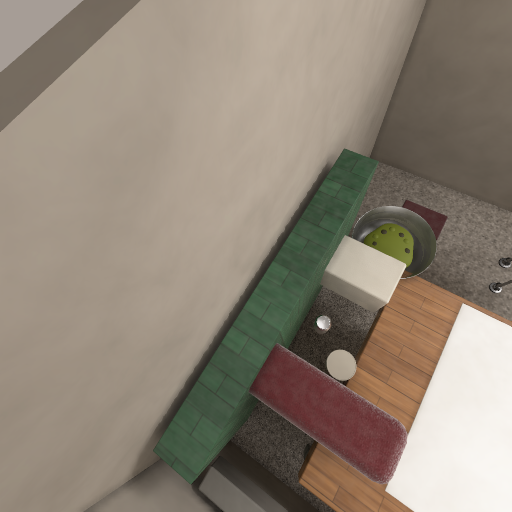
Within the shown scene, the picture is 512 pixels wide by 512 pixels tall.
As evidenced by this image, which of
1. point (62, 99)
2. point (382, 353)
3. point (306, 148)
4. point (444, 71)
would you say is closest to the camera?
point (62, 99)

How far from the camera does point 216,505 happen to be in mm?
1453

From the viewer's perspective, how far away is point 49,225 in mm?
395

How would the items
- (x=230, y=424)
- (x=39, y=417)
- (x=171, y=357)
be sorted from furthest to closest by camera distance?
(x=230, y=424) → (x=171, y=357) → (x=39, y=417)

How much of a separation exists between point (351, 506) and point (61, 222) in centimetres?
202.2

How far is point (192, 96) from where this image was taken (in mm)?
509

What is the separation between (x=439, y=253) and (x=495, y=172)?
83.9 cm

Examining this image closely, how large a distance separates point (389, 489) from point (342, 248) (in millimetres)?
1391

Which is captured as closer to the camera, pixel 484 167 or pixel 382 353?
pixel 382 353

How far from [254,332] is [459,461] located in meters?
1.43

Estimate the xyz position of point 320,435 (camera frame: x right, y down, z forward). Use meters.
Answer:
(0.269, 0.748, 1.194)

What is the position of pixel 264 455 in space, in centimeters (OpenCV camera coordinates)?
(6.9, 162.2, 233.1)

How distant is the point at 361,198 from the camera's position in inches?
66.10

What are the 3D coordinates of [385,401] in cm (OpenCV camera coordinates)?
(78.9, 88.6, 174.6)

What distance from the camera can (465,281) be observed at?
2.63 meters

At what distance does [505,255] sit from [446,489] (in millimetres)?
2128

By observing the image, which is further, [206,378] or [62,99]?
[206,378]

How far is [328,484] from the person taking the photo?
1.63 metres

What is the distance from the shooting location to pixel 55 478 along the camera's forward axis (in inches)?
28.29

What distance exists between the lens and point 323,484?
1635 millimetres

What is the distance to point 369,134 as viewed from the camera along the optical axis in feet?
8.02

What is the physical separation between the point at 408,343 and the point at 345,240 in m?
0.77

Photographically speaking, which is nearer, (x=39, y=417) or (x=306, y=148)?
(x=39, y=417)
